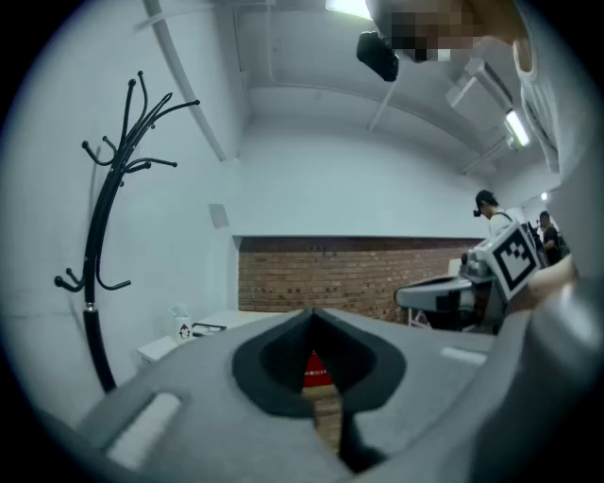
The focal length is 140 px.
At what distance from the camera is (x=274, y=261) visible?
127.6 centimetres

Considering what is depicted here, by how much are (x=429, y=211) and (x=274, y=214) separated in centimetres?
178.2

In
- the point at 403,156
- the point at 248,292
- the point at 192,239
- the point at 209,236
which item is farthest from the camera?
the point at 403,156

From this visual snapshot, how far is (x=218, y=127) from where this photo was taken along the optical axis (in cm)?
85.7

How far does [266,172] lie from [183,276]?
3.717 ft

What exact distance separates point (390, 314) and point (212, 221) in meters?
1.894

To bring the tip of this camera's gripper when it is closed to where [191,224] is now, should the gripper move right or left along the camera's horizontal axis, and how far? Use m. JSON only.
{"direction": "left", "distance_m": 0.767}

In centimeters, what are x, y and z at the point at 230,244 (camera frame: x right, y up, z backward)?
(-64.1, -4.7, -113.4)

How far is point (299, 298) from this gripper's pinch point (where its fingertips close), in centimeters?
121.1

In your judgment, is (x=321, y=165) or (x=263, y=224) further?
(x=321, y=165)

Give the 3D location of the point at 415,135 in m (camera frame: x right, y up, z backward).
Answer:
(1.711, 1.622, -1.579)

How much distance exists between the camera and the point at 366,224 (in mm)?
1261

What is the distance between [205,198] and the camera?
3.088 feet

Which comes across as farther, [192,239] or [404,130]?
[404,130]

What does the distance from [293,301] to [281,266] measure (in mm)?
332

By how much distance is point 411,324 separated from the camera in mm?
1087

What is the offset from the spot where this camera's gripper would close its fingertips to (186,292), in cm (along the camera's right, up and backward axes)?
(-75.6, -28.4, -59.8)

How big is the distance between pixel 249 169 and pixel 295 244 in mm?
890

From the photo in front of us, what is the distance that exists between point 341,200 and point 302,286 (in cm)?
87.2

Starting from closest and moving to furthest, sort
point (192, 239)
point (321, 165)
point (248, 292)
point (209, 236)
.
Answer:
point (192, 239) < point (209, 236) < point (248, 292) < point (321, 165)

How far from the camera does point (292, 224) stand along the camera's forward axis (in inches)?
47.35

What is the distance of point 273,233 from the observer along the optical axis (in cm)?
117.4

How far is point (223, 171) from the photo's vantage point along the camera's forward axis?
108.2 cm

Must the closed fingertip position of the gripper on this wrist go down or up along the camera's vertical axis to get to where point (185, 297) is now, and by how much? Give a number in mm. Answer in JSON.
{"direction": "down", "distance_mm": 310}

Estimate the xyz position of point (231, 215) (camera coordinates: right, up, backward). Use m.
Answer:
(-0.641, 0.207, -1.144)

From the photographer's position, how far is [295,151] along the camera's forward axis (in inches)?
54.24
